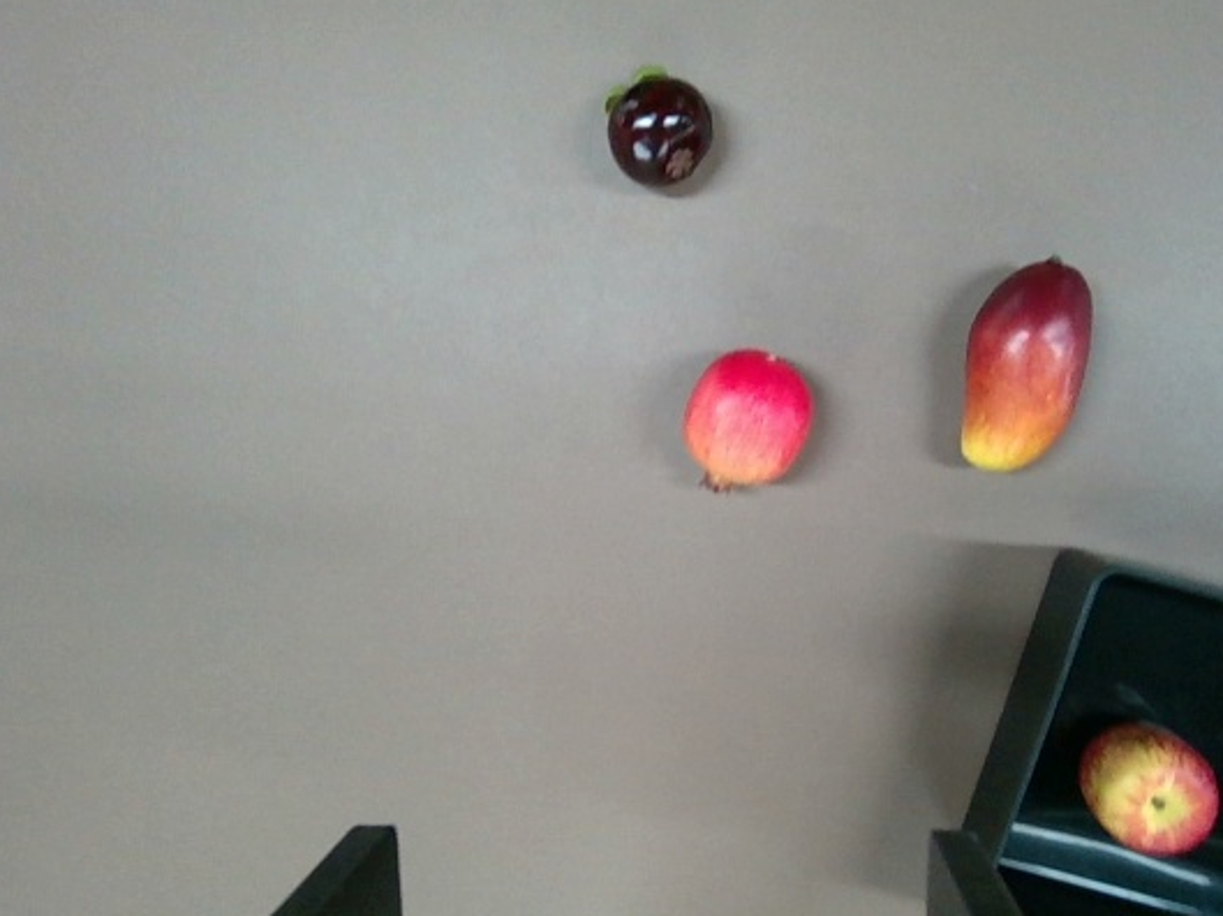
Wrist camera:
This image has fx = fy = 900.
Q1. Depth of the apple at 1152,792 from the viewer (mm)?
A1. Around 523 millimetres

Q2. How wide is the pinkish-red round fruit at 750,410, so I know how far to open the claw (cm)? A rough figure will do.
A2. Around 7 centimetres

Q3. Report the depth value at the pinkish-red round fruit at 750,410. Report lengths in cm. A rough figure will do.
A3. Around 50 centimetres

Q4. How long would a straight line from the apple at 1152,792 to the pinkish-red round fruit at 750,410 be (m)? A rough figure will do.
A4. Around 0.32 metres

